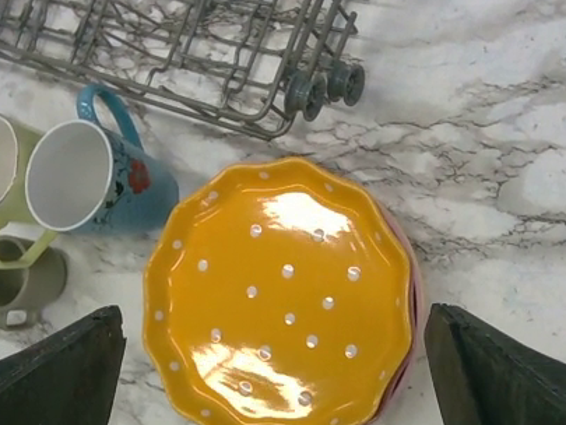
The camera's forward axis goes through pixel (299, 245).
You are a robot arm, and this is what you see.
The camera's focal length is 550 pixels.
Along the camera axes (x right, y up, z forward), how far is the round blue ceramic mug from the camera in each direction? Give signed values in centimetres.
(-16.6, 5.3, 43.6)
